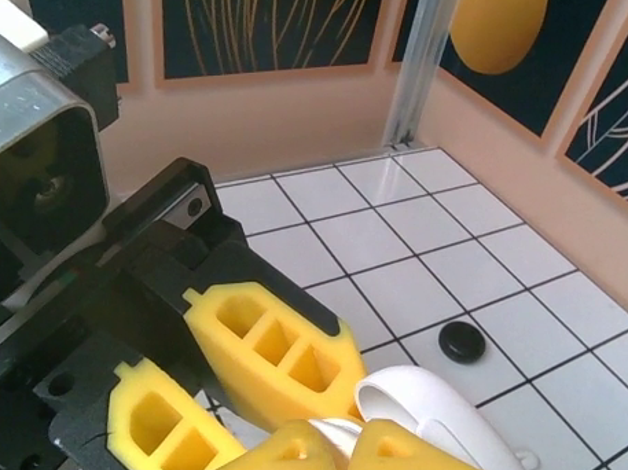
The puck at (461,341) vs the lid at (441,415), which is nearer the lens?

lid

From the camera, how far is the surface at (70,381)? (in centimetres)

12.7

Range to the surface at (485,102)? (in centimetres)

78.3

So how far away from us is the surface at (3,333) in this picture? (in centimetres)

13.2

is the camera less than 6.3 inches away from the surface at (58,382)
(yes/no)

Yes.

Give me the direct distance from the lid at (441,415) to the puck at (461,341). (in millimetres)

471

